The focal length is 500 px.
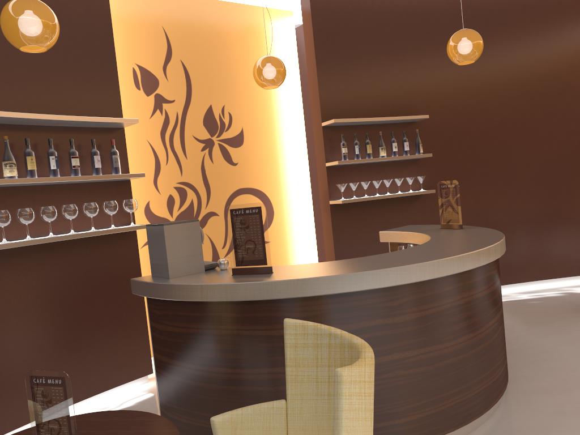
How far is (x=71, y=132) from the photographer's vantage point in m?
3.95

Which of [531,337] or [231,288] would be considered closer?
[231,288]

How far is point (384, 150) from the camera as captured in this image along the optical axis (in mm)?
5717

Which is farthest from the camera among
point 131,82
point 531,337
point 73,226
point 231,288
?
point 131,82

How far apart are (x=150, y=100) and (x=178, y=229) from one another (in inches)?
101

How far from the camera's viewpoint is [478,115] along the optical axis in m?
6.24

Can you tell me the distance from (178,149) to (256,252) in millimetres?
2827

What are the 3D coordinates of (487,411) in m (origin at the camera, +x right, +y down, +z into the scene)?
(1.22, 1.19, 3.09)

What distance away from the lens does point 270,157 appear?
19.9 feet

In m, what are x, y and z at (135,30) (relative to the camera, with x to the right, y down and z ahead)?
(-1.58, -1.91, 5.15)

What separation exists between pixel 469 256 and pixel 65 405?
2.21 metres

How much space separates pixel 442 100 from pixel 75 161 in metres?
4.31

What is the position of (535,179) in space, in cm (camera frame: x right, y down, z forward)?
(312, -49, 638)

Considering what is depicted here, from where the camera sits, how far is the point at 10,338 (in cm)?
352

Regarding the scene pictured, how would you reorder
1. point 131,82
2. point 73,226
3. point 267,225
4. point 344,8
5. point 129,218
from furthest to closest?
point 344,8, point 131,82, point 129,218, point 73,226, point 267,225

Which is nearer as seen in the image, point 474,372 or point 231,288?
point 231,288

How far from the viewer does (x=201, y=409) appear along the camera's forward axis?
9.64 feet

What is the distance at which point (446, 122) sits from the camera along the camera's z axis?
615 centimetres

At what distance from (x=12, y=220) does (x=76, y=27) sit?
5.34 feet

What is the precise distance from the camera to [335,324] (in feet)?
8.82

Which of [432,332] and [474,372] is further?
[474,372]

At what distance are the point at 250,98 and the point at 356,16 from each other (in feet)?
5.02

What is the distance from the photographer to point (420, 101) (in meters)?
6.05
